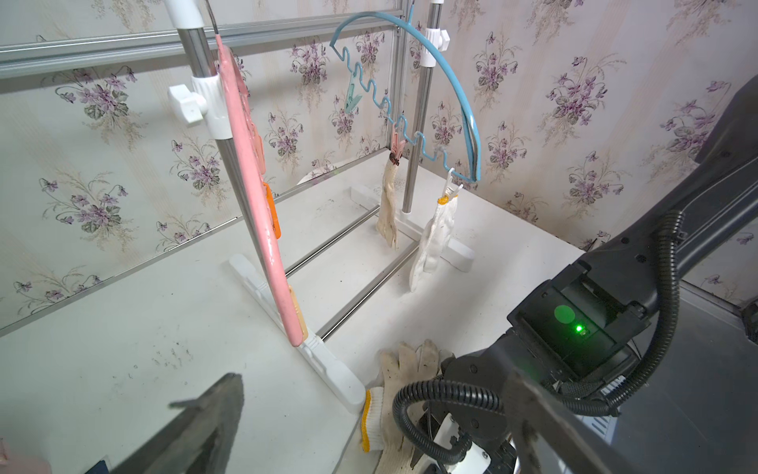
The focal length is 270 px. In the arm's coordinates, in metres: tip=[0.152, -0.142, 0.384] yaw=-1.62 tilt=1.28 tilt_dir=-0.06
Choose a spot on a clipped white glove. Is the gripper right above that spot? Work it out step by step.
Clipped white glove: pixel (438, 231)
Going straight down, the gripper lands: below the picture
Error right in the picture ≈ 0.136 m
Error up in the picture ≈ 0.346 m
Picture right, in the arm's axes = (cos(yaw), sin(yaw)) = (cos(-1.62), sin(-1.62)) = (-0.049, -0.999)
Picture up, in the arm's axes = (-sin(yaw), cos(yaw)) = (0.999, -0.049)
Move = error right × picture right + error up × picture up = 0.136 × (-0.049, -0.999) + 0.346 × (0.999, -0.049) = (0.339, -0.153) m
Goal = tip + move = (0.152, -0.142) + (0.339, -0.153) = (0.491, -0.295) m
Distance to move = √(0.339² + (-0.153)²) = 0.372 m
Lined up (within 0.02 m)? 0.372 ≥ 0.02, so no
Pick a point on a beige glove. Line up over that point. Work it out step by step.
Beige glove: pixel (406, 369)
Going straight down, the gripper lands: below the picture
Error right in the picture ≈ 0.072 m
Error up in the picture ≈ 0.145 m
Picture right, in the arm's axes = (cos(yaw), sin(yaw)) = (cos(-1.62), sin(-1.62)) = (-0.049, -0.999)
Picture up, in the arm's axes = (-sin(yaw), cos(yaw)) = (0.999, -0.049)
Move = error right × picture right + error up × picture up = 0.072 × (-0.049, -0.999) + 0.145 × (0.999, -0.049) = (0.141, -0.079) m
Goal = tip + move = (0.152, -0.142) + (0.141, -0.079) = (0.293, -0.221) m
Distance to move = √(0.141² + (-0.079)²) = 0.162 m
Lined up before the move (within 0.02 m)? 0.162 ≥ 0.02, so no
